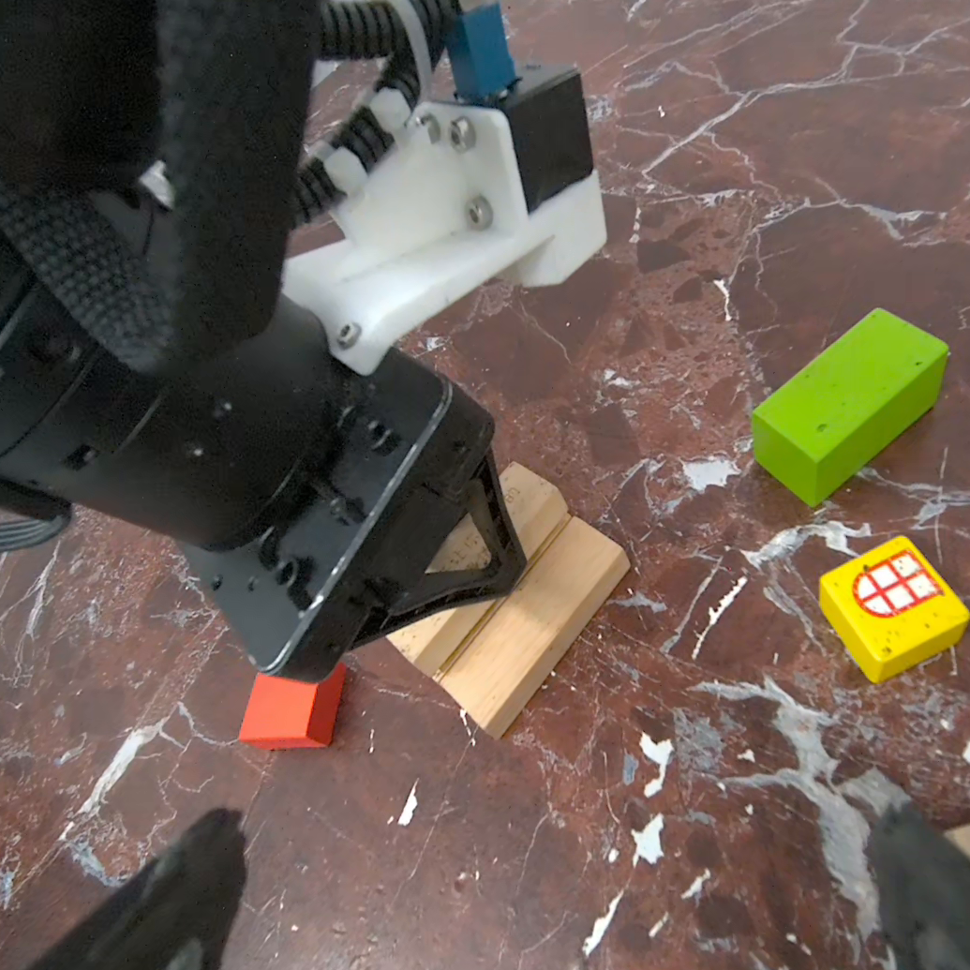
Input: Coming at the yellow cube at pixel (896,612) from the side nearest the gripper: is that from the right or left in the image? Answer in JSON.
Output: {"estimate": "left"}
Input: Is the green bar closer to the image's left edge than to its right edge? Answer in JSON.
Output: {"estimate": "no"}
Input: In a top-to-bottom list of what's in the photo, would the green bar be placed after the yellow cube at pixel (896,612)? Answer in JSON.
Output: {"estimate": "no"}
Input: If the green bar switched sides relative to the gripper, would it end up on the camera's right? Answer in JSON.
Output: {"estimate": "no"}
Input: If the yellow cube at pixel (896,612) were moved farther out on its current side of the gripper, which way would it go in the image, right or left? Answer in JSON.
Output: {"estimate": "right"}
